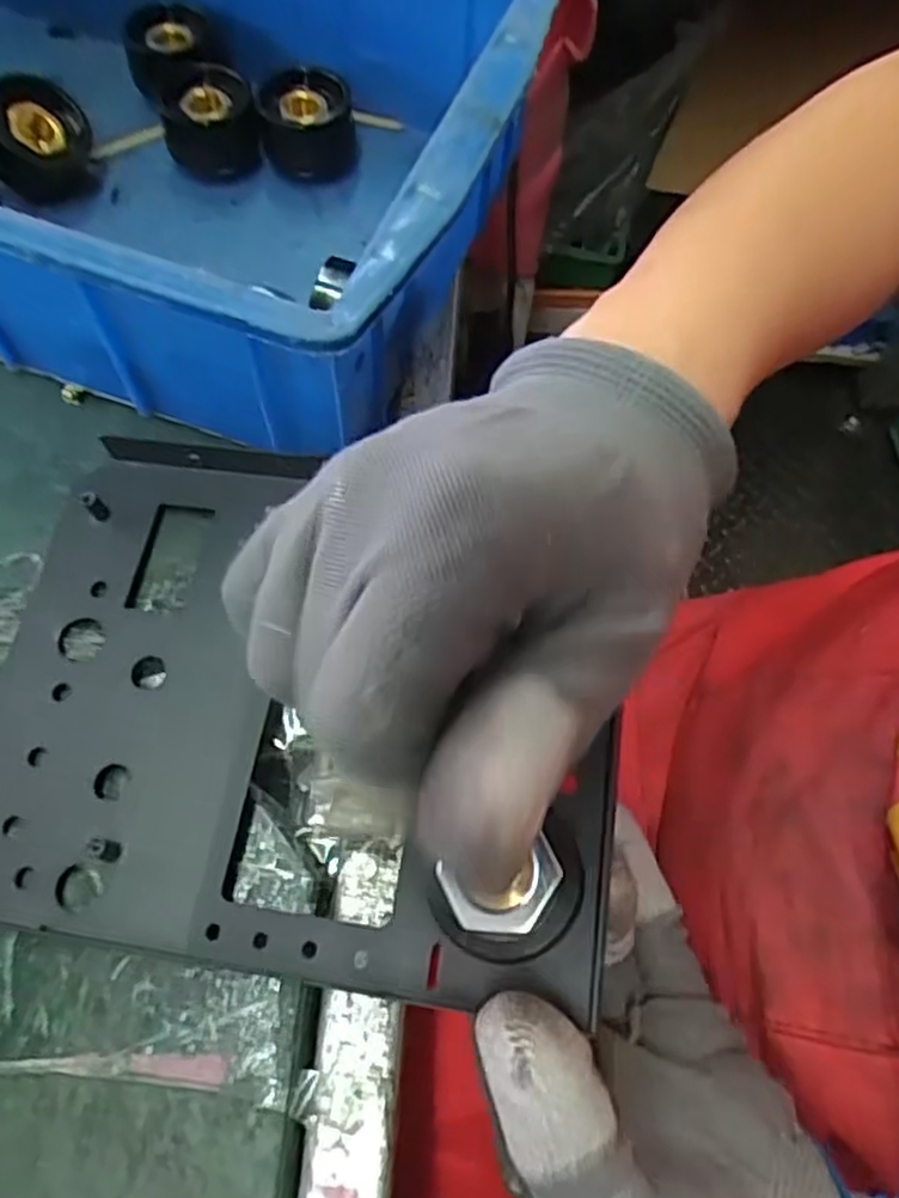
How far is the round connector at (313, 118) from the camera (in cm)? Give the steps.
Edge pixels: (306, 67), (306, 183)
Real size ≈ 4.9 cm
Size in the image = 183 − 67 = 116 px
Focal length ≈ 820 px
Distance from the camera = focal length × real size / size in the image = 820 × 4.9 / 116 = 34.6 cm
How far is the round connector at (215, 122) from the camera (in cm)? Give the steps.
Edge pixels: (207, 62), (207, 182)
Real size ≈ 5.0 cm
Size in the image = 182 − 62 = 120 px
Distance from the camera = focal length × real size / size in the image = 820 × 5.0 / 120 = 34.2 cm
